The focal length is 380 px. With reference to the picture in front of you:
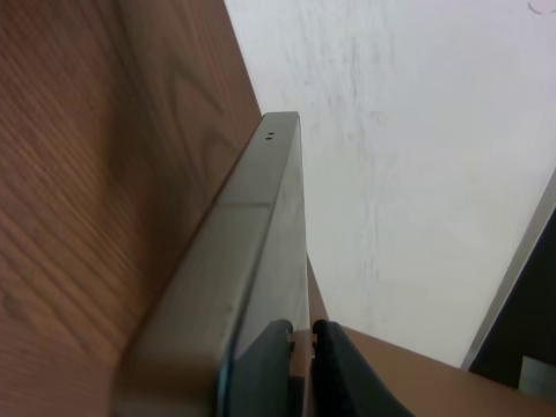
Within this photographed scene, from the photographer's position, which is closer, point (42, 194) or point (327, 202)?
point (42, 194)

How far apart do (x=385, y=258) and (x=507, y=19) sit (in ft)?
1.51

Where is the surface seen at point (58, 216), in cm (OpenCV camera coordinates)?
(-17.5, 0.6, 30.4)

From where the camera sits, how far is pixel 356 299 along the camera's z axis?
0.90 meters

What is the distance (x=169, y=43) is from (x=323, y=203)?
362mm

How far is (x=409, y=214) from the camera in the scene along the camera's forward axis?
1.826 feet

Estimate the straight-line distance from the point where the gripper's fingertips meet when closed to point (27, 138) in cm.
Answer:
26.4

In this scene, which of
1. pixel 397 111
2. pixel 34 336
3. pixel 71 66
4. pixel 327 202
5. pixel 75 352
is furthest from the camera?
pixel 327 202

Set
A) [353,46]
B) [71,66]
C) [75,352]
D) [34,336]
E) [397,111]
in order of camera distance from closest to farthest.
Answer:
[71,66] < [34,336] < [75,352] < [353,46] < [397,111]

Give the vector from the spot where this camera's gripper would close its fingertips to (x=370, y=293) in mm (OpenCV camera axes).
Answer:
(203, 155, 734)

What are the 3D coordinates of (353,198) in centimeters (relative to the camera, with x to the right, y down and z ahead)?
(11.9, -1.5, 58.7)

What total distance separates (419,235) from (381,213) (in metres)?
0.07

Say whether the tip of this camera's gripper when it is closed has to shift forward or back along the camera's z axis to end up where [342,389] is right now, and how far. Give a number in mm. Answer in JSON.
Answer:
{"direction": "back", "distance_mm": 30}

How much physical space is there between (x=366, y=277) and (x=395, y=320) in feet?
0.61

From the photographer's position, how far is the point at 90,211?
32.8 cm

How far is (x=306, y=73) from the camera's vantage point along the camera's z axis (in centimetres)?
43.8

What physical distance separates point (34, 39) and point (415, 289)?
0.69 metres

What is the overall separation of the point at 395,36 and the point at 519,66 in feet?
0.37

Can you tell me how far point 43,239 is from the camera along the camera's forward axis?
0.976ft

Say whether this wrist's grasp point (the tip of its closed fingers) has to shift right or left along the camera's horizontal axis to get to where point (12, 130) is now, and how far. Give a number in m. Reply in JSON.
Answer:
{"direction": "left", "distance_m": 0.183}

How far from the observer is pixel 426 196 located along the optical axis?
1.667ft

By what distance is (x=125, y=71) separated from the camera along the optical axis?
0.33m

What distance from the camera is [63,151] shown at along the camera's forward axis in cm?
29.5

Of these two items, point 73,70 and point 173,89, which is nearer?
point 73,70

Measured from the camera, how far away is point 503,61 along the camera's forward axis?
329 mm

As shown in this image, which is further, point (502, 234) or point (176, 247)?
point (502, 234)

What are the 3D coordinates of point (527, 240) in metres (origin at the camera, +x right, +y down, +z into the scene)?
(0.337, 0.043, 0.494)
